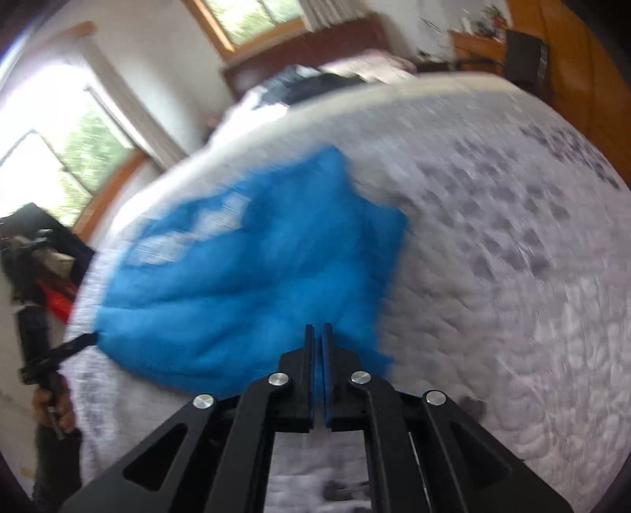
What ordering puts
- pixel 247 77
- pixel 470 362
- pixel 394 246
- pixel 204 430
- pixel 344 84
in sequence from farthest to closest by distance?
1. pixel 247 77
2. pixel 344 84
3. pixel 394 246
4. pixel 470 362
5. pixel 204 430

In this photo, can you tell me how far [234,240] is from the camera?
203 mm

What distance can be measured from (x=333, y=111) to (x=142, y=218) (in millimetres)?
593

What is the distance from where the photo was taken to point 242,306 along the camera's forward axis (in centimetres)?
16.9

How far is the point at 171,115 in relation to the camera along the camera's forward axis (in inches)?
76.12

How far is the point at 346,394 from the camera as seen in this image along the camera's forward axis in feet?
0.241

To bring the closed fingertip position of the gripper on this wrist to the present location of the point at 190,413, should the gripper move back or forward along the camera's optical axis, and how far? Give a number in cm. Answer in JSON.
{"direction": "back", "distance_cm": 7.2}

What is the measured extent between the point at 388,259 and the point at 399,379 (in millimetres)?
85

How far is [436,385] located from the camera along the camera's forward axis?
129 millimetres

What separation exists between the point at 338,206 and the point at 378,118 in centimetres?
24.7

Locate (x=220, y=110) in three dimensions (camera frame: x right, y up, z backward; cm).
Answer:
(-127.7, 211.2, -255.0)

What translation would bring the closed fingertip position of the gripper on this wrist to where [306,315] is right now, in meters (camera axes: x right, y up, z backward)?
(-0.007, 0.008, -0.016)

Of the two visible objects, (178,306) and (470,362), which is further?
(178,306)

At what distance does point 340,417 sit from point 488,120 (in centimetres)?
39.1

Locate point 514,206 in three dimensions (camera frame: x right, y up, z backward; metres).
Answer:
(0.184, 0.057, -0.163)

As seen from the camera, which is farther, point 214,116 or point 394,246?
point 214,116

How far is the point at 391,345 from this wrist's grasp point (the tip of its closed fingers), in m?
0.061

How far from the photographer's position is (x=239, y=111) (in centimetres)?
220.8

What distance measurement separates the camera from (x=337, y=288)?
150mm

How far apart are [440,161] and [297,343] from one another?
0.239 metres

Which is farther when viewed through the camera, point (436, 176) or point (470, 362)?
point (436, 176)

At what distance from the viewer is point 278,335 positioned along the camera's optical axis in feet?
0.472

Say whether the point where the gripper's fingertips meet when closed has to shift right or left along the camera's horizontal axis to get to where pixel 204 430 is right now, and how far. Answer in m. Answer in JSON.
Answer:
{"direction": "left", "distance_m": 0.033}

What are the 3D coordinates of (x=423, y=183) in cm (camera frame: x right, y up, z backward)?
(10.9, 8.6, -21.8)

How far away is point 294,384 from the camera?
78 mm

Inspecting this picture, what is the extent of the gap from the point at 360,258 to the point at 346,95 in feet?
1.513

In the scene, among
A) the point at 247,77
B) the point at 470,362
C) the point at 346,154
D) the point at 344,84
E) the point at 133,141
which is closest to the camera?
the point at 470,362
